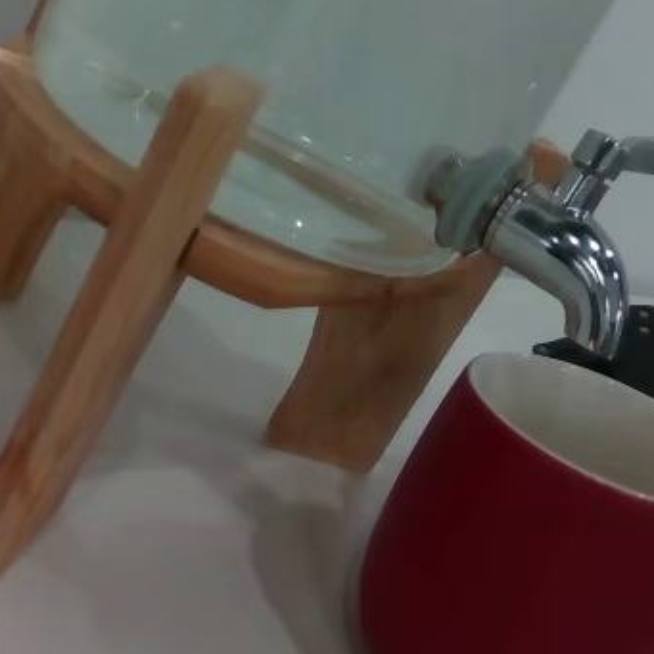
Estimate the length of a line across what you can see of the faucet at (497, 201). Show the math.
Actual size ≈ 5.2 cm
Endpoints: (417, 174), (611, 240)
Size in the image = sqrt((611 - 417)^2 + (240 - 174)^2) = 205 px
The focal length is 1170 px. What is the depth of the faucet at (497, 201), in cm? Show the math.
Depth = focal length * actual size / size in the image = 1170 * 5.2 / 205 = 29.7 cm
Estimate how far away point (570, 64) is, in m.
0.313
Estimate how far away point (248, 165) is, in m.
0.307
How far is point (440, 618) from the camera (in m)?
0.279
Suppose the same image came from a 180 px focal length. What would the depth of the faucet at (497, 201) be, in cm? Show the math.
Depth = focal length * actual size / size in the image = 180 * 5.2 / 205 = 4.6 cm
